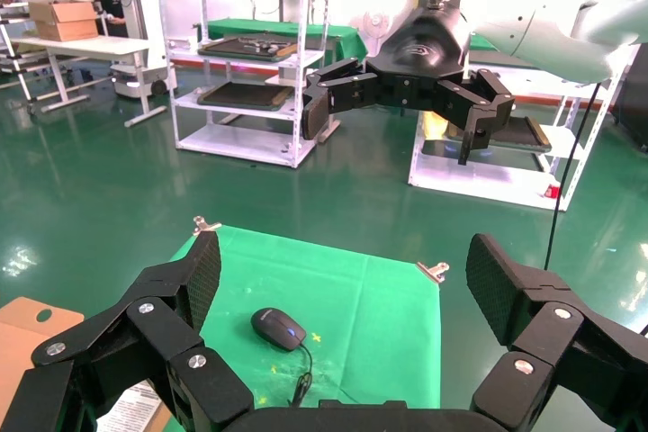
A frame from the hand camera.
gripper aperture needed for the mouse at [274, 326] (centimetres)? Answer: 5 centimetres
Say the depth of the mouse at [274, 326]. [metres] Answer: 0.65 metres
